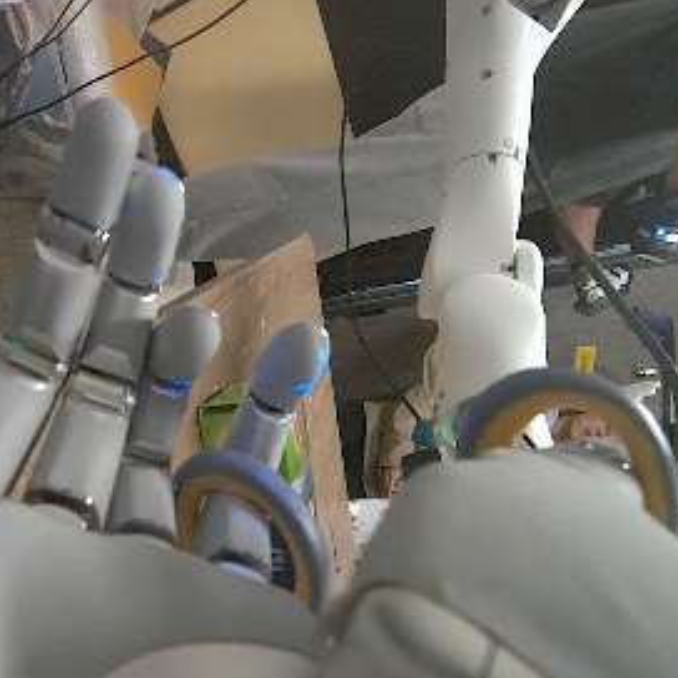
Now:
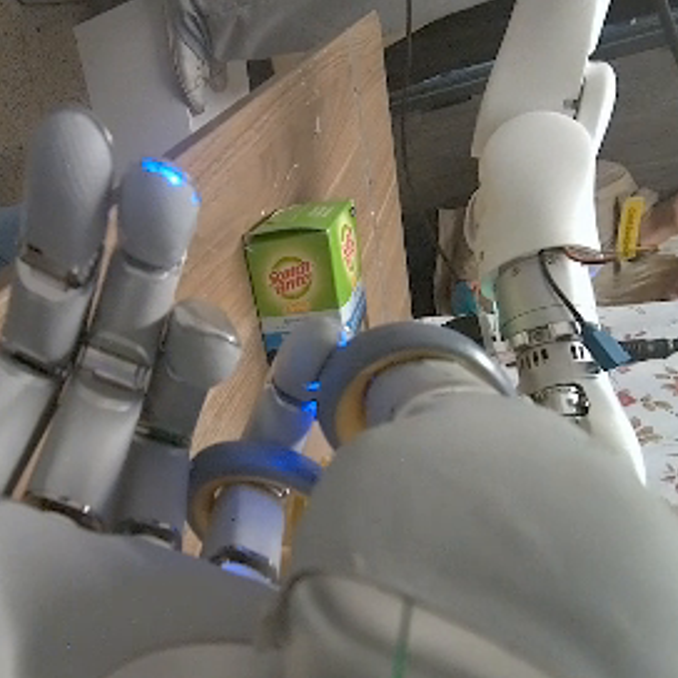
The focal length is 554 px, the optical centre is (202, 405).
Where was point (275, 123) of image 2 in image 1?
[228, 310]
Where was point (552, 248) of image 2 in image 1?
moved
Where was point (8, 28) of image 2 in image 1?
out of view
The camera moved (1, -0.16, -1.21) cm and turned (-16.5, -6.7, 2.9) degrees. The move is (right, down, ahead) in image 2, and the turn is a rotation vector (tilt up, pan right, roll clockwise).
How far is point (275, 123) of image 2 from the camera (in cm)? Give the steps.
In image 1: (228, 310)
Lens distortion: small, but non-square pixels can throw off triangulation
Estimated depth: about 42.3 cm
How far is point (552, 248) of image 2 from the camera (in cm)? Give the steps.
In image 1: it moved, so can't triangulate
Estimated depth: about 35.7 cm
